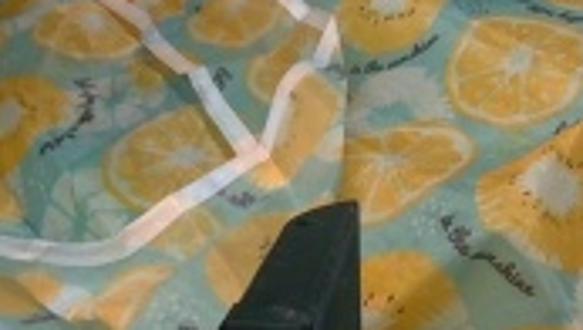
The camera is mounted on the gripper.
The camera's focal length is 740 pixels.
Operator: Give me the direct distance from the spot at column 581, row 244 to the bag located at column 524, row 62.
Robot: Approximately 7.2 cm.
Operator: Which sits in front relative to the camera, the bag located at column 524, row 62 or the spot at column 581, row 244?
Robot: The spot at column 581, row 244 is closer to the camera.
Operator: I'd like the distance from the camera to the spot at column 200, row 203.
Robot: That's 22.4 cm.
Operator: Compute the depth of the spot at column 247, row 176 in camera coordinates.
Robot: It's 23.0 cm away.
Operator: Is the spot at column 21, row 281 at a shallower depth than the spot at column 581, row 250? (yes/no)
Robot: no
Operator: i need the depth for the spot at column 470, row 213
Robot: Close to 18.1 cm.
